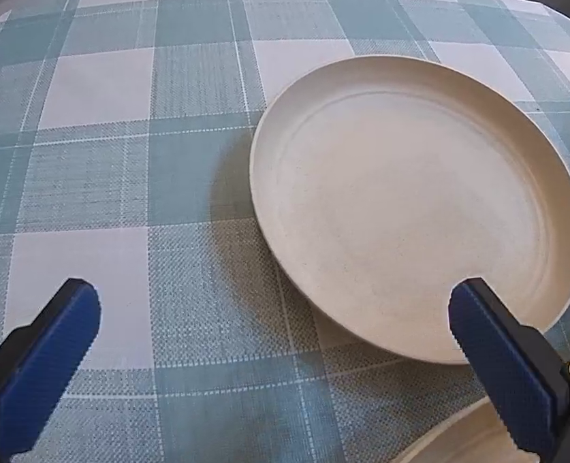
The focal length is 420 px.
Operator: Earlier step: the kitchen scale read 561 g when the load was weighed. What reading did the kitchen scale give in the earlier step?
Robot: The kitchen scale read 561 g.
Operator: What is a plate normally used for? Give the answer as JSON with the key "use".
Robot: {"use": "holding and serving food"}
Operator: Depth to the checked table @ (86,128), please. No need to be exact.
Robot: Looks like 23 cm.
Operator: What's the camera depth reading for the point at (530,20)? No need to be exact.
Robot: Its depth is about 37 cm.
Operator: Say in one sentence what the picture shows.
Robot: A cream-coloured plate sits on a checked tablecloth between two dark blue gripper fingers, with part of another similar item at the bottom edge.
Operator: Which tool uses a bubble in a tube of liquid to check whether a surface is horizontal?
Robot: A spirit level uses a bubble to check that a surface is horizontal.
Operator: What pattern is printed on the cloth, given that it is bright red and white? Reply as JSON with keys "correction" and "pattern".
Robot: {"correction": "the cloth is blue-green and white, not bright red", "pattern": "checked"}
